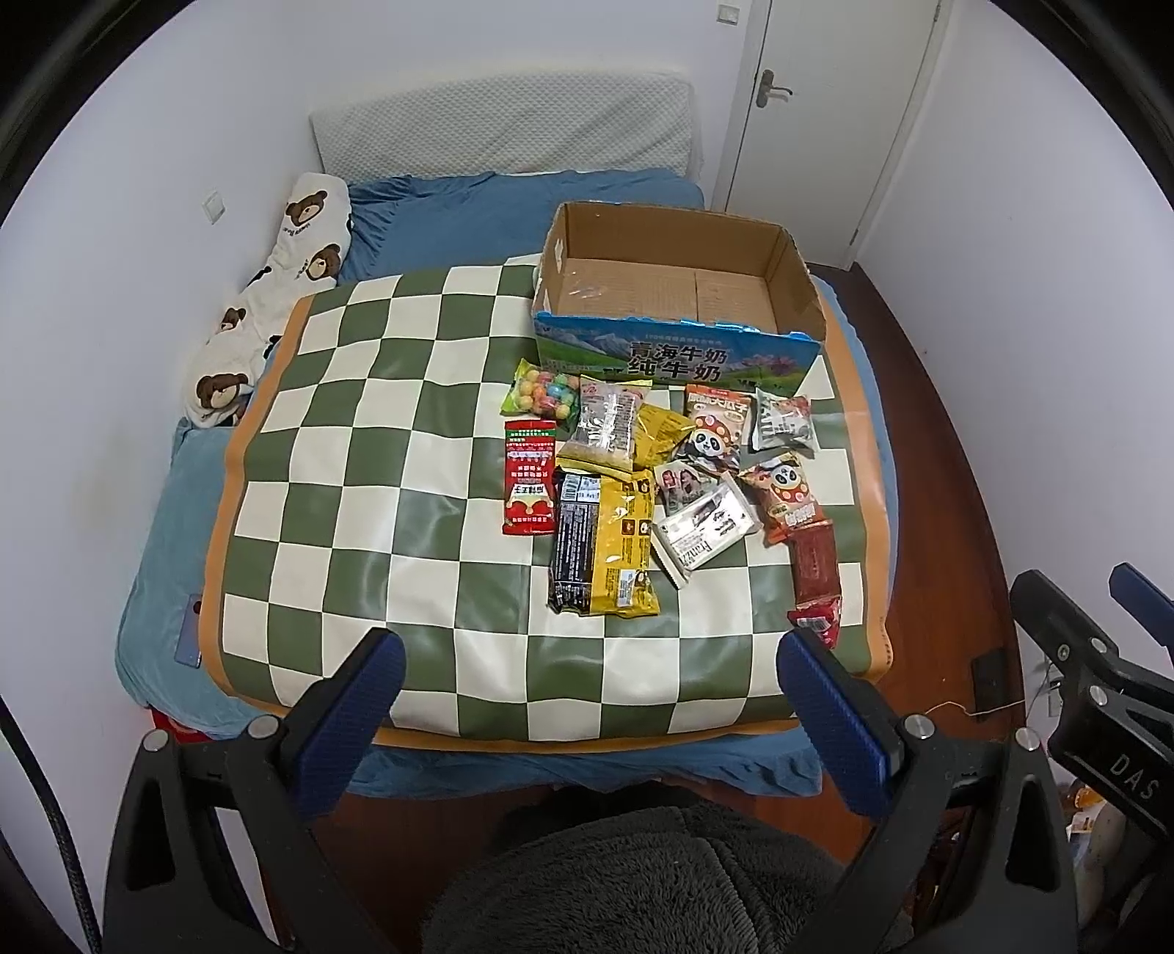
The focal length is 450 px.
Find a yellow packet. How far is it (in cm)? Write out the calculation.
Position in the image: (624, 547)
Endpoints: (602, 614), (611, 471)
Span in pixels = √((611 − 602)² + (614 − 471)²) = 143 px
Real span ≈ 15.2 cm
Depth = focal length × real span / span in pixels = 450 × 15.2 / 143 = 47.8 cm
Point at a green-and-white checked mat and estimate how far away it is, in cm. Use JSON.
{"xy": [353, 470], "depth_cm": 49.7}
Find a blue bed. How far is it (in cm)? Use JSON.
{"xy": [514, 199], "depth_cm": 131.0}
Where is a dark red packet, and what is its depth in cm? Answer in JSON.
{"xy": [815, 573], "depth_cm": 45.8}
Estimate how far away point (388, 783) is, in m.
0.575
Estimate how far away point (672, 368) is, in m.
0.498
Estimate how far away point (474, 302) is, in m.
0.588
